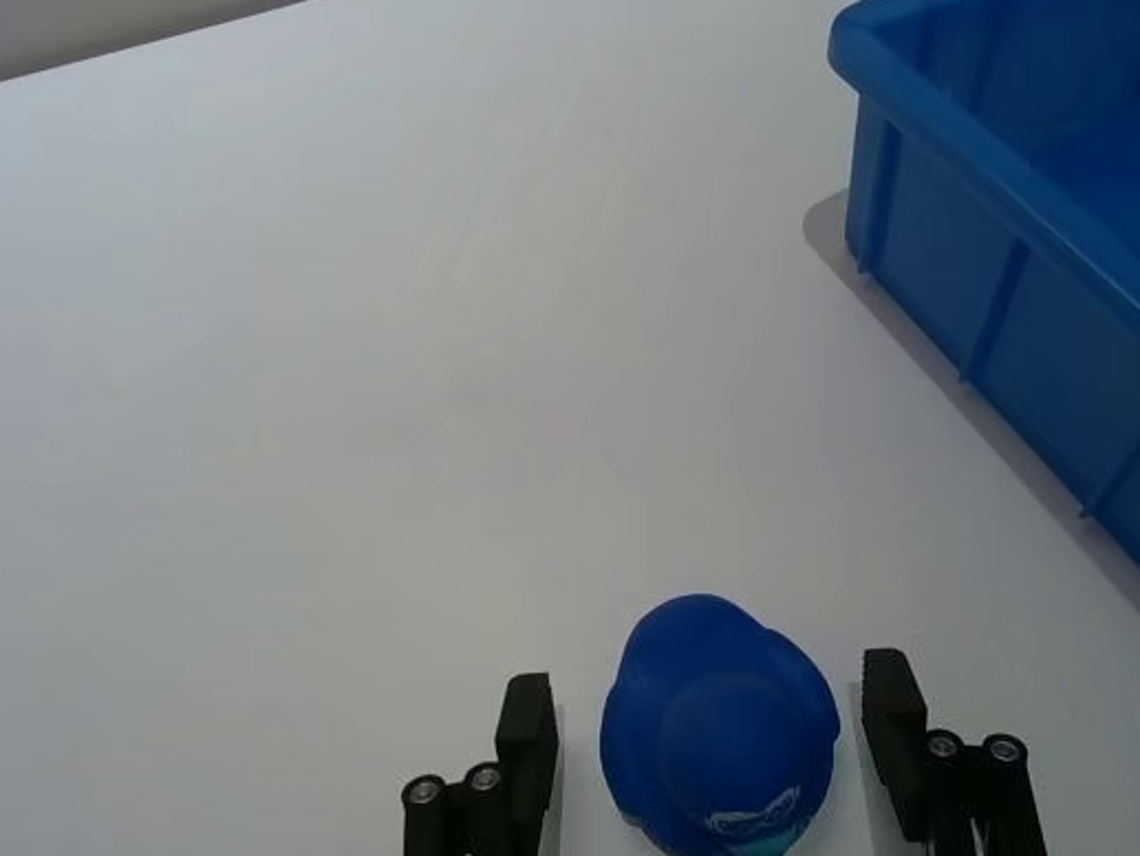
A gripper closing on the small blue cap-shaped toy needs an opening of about 4.6 cm.
